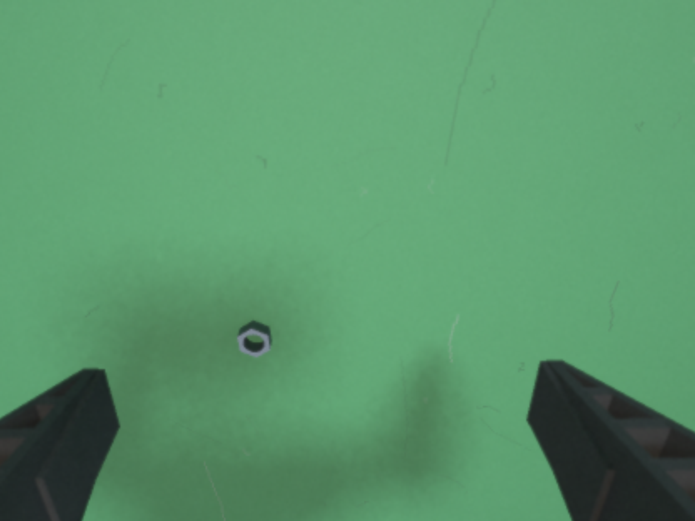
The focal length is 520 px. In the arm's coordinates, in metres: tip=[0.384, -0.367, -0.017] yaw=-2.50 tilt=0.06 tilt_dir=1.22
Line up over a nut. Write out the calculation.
Nut: at (254, 346)
Going straight down, the gripper lands at: (327, 272)
Offset right in the picture ≈ -0.023 m
Offset up in the picture ≈ -0.026 m
Picture right, in the arm's axes = (cos(yaw), sin(yaw)) = (cos(-2.50), sin(-2.50)) = (-0.801, -0.598)
Picture up, in the arm's axes = (-sin(yaw), cos(yaw)) = (0.598, -0.801)
Move = offset right × picture right + offset up × picture up = -0.023 × (-0.801, -0.598) + (-0.026) × (0.598, -0.801) = (0.003, 0.035) m
Target = tip + move = (0.384, -0.367) + (0.003, 0.035) = (0.387, -0.332) m
Length of the move = √(0.003² + 0.035²) = 0.035 m
Lined up already (within 0.02 m)? 0.035 ≥ 0.02, so no
